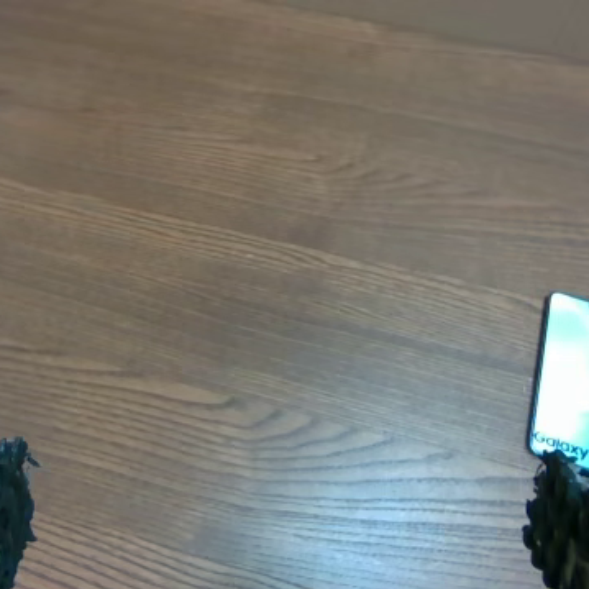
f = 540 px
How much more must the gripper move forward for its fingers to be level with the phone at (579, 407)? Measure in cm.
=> about 28.6 cm
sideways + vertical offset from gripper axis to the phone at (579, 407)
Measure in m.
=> right: 0.243 m and down: 0.206 m
